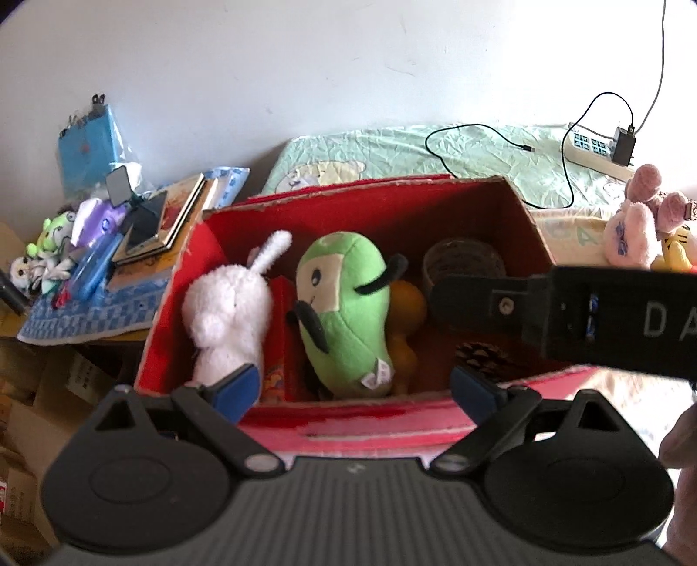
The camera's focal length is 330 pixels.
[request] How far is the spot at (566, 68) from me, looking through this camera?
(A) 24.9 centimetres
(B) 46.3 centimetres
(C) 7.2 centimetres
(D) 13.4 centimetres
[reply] B
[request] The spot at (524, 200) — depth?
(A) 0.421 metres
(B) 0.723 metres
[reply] A
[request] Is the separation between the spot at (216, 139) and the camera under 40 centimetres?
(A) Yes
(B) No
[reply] B
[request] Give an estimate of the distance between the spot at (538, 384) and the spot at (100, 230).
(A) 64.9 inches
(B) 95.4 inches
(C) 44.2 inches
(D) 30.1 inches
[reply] D
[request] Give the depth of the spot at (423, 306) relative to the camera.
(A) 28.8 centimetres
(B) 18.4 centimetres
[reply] A
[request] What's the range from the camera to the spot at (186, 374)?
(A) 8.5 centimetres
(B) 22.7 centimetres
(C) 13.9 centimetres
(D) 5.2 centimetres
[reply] B
